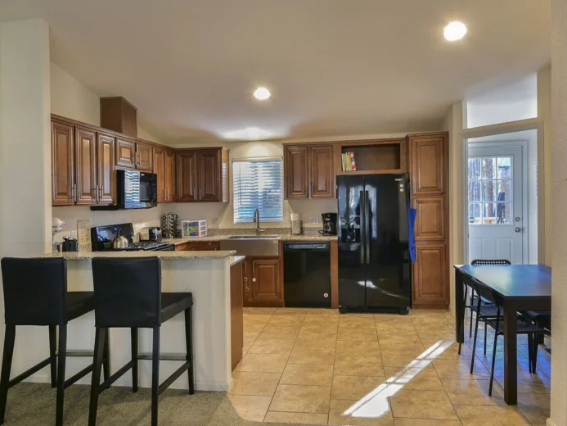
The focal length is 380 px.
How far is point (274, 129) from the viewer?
5.04 meters

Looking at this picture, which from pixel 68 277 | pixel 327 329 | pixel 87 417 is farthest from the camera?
pixel 327 329

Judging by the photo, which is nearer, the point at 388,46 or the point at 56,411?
the point at 56,411

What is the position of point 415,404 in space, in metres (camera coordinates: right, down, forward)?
(0.84, 1.22, 2.36)

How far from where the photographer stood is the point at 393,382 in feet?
8.77

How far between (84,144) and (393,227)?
331cm

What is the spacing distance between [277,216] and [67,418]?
358 cm

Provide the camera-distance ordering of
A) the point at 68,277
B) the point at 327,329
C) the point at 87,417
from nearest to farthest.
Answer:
the point at 87,417, the point at 68,277, the point at 327,329

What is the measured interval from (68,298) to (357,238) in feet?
10.1

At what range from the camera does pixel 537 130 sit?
11.6 ft

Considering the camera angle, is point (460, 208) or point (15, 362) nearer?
point (15, 362)

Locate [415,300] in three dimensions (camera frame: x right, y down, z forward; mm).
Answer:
(1604, 1058, 4516)

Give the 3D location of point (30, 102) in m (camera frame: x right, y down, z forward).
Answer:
(-1.85, -0.81, 2.92)

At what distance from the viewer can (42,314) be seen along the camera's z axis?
2.28 metres

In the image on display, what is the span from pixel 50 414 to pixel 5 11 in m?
2.78

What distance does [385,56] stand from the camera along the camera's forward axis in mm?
3341

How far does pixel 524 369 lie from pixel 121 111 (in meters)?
4.52

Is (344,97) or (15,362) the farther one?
(344,97)

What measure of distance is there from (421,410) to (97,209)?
3.62 meters

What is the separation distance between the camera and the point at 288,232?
5.41 m

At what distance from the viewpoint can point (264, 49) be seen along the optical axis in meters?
3.34

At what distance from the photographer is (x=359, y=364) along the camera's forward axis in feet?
9.86

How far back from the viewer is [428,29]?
2.96 m
